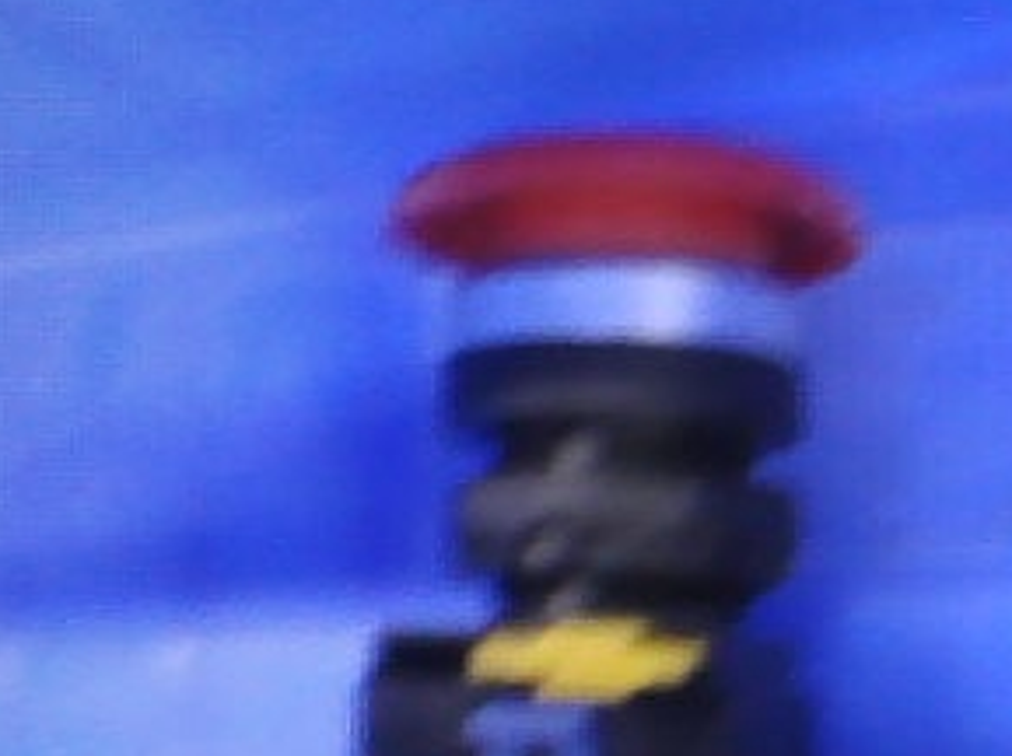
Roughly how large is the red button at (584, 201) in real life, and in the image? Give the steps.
Actual size ≈ 3.5 cm
Edges: (405, 194), (853, 213)
Size in the image = √((853 − 405)² + (213 − 194)²) = 448 px
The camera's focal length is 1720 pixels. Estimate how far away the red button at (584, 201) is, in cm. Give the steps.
Distance = focal length × actual size / size in the image = 1720 × 3.5 / 448 = 13.4 cm
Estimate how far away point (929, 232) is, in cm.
15.4
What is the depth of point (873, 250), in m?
0.156
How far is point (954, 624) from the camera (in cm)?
14.9
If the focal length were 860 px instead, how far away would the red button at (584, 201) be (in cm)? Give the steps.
Distance = focal length × actual size / size in the image = 860 × 3.5 / 448 = 6.7 cm
